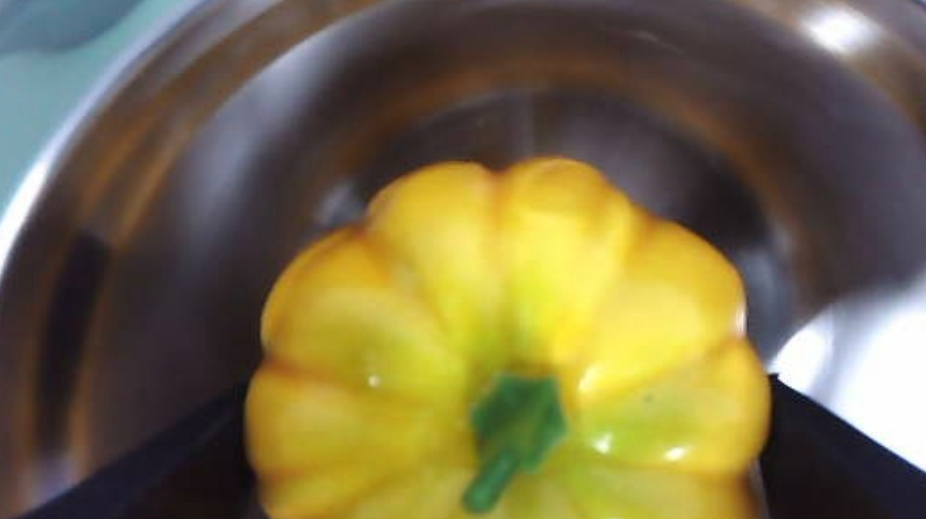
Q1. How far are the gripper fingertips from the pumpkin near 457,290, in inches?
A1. I'd put it at 1.3 in.

